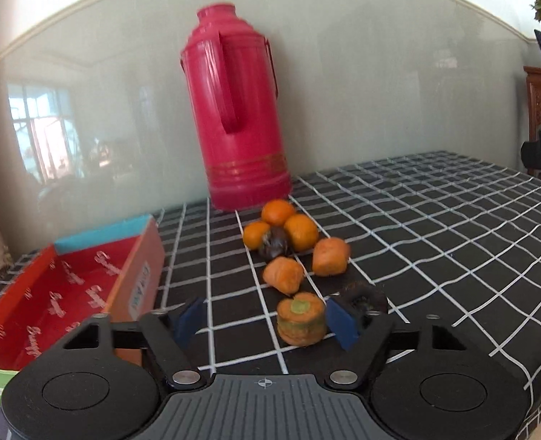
(1) what is distance of the red open box at pixel (64, 292) to the camera
Measure in centimeters.
Solution: roughly 26.0 centimeters
(2) What distance is the tall red thermos at pixel (240, 130) from the camera at? Measure in centimeters.
Solution: roughly 38.3 centimeters
(3) Which sits closer to the camera, pixel (475, 286) or pixel (380, 191), in this frame?
Solution: pixel (475, 286)
(4) Depth to pixel (331, 126), please. Measure in centimeters.
Solution: roughly 56.3 centimeters
(5) Which object has the greater depth, pixel (332, 357) or pixel (283, 271)?
Solution: pixel (283, 271)
(6) Straight-line distance, the tall red thermos at pixel (240, 130) to pixel (475, 286)? Measure in centimeters.
Solution: roughly 35.7 centimeters
(7) How far apart are pixel (380, 191) and the red open box at pixel (64, 292) in real space, point to point? Measure in centimeters.
Solution: roughly 49.0 centimeters
